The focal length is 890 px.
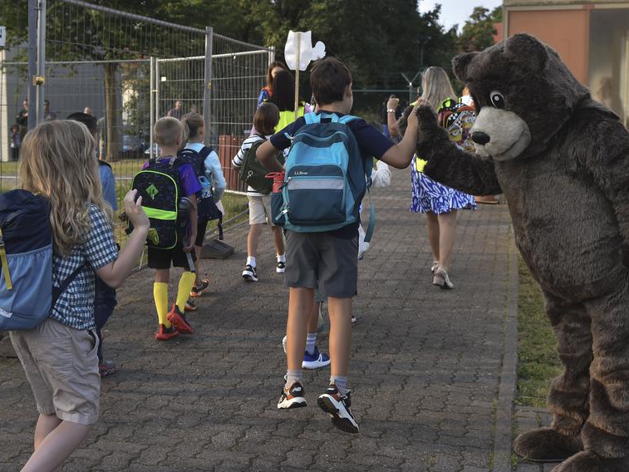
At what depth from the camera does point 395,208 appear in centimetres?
1597

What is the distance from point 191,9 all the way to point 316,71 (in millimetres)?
23904

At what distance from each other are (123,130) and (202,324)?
3.36 metres

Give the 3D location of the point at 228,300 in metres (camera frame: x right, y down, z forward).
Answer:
(-0.78, 0.59, 8.05)

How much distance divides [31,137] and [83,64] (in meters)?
5.51

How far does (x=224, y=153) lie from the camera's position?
1353 cm

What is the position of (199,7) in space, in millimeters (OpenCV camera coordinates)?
(-3664, -7288, 28268)

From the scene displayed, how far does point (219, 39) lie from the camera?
1217 cm

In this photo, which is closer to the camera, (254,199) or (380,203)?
(254,199)

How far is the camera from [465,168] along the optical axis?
4.73 meters

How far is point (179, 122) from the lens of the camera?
681cm

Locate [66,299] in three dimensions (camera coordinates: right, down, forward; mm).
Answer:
(-1006, 258, 3589)

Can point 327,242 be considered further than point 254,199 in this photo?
No

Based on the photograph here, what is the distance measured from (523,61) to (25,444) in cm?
316

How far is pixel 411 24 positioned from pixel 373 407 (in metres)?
53.8

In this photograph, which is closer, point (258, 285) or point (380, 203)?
point (258, 285)

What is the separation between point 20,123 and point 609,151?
480 centimetres

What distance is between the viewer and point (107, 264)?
11.8 ft

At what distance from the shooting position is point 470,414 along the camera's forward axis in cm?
512

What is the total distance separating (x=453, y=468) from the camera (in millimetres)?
4353

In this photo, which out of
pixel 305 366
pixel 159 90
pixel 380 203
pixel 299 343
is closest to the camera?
pixel 299 343

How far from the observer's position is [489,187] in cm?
473

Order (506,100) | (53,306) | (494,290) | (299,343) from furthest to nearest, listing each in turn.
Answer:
(494,290), (299,343), (506,100), (53,306)
